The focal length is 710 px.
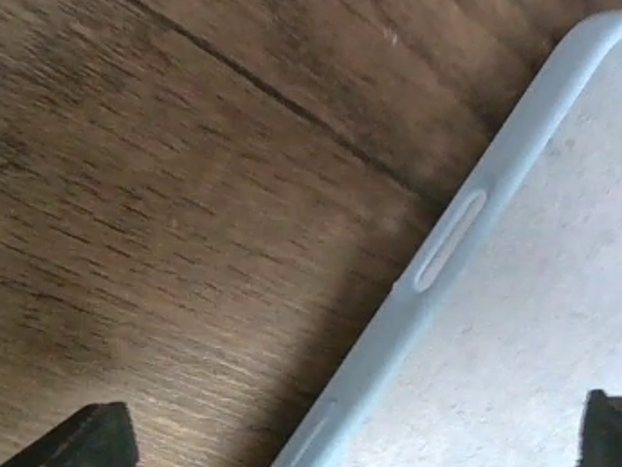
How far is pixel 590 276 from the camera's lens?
0.14 m

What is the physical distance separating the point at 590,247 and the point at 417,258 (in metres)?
0.04

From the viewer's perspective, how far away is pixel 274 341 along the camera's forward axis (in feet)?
0.40

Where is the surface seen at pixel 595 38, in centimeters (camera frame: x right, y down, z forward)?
(5.0, -3.4, 11.9)

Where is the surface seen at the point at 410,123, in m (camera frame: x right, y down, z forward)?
(0.017, -0.019, 0.118)

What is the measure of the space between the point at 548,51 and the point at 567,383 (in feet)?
0.22

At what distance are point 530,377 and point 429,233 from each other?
0.04 metres

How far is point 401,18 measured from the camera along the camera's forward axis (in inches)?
4.45

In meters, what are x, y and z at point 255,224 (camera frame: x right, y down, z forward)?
(-0.009, -0.002, 0.115)

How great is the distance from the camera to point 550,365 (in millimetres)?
140

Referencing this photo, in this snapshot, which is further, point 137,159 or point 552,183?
point 552,183

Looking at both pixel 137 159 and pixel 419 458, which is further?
pixel 419 458

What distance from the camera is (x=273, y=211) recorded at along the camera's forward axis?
11.5 centimetres

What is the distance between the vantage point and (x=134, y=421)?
0.12m

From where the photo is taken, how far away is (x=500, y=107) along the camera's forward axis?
0.12 m

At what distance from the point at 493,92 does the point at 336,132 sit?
0.097 feet

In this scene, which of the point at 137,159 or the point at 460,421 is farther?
the point at 460,421

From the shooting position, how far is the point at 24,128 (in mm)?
102

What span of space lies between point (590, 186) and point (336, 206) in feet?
0.17

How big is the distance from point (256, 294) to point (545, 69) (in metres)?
0.06

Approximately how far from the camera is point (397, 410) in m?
0.13
